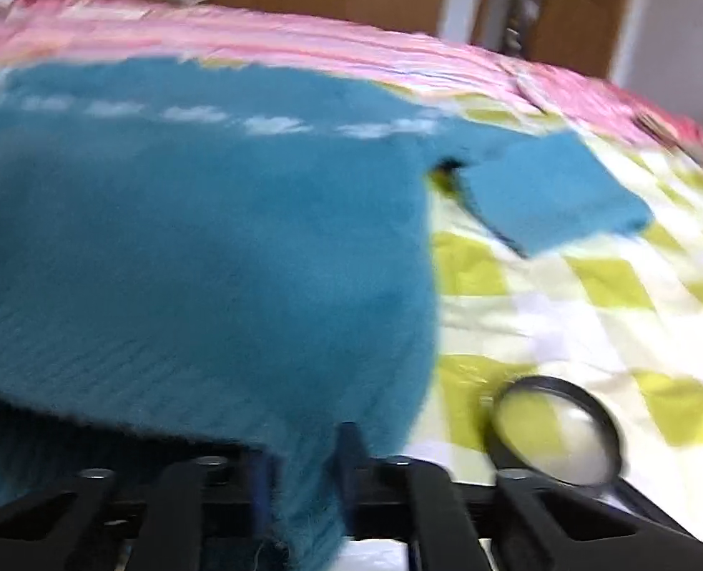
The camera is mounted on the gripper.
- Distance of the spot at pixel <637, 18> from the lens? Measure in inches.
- 100.0 in
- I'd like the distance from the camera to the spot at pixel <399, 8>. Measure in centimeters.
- 213.0 cm
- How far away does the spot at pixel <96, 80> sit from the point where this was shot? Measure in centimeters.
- 45.7 cm
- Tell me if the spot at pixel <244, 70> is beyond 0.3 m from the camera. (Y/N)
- Y
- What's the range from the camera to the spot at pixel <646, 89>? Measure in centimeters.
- 248.9 cm
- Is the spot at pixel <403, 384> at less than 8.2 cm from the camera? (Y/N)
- N
